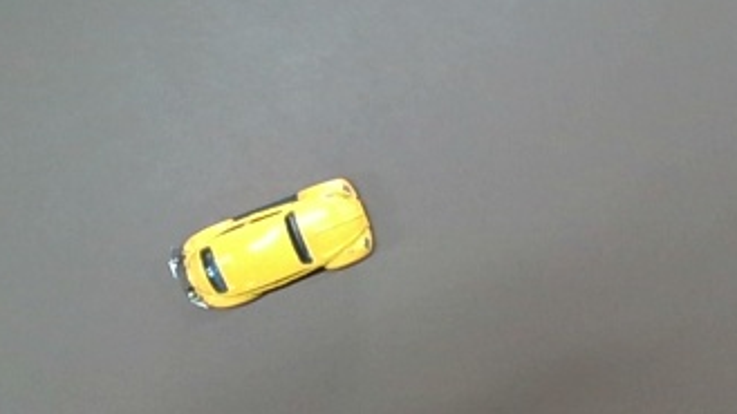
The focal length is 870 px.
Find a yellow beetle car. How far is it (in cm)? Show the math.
Position in the image: (263, 249)
Endpoints: (256, 208), (284, 286)
Size in the image = √((284 - 256)² + (286 - 208)²) = 83 px
Real size ≈ 4.7 cm
Distance from the camera = focal length × real size / size in the image = 870 × 4.7 / 83 = 49.3 cm
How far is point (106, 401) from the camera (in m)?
0.515
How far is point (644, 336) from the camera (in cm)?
51.8
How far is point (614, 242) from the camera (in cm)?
50.7
